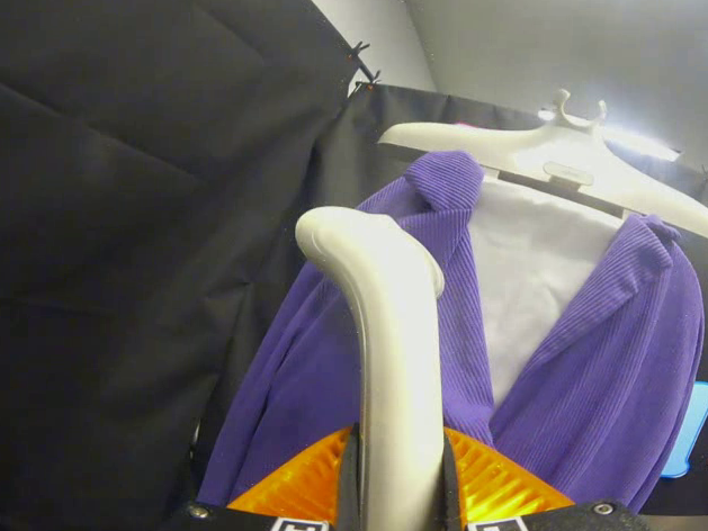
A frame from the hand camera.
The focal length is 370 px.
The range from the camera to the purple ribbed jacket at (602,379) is 8 inches.
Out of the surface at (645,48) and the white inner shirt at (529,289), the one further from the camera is the surface at (645,48).
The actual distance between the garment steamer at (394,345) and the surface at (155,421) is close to 30 inches.
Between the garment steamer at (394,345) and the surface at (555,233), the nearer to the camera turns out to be the garment steamer at (394,345).
